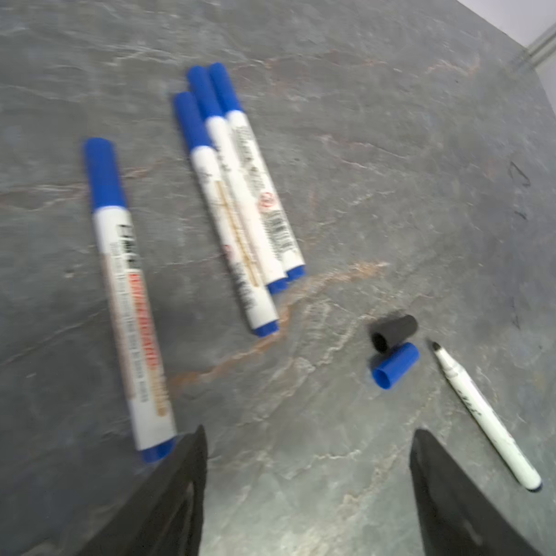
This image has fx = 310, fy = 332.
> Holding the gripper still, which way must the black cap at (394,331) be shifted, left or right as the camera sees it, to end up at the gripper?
left
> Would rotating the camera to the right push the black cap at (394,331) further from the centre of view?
no
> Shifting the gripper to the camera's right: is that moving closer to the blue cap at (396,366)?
yes
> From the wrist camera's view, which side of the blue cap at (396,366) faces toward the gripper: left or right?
left
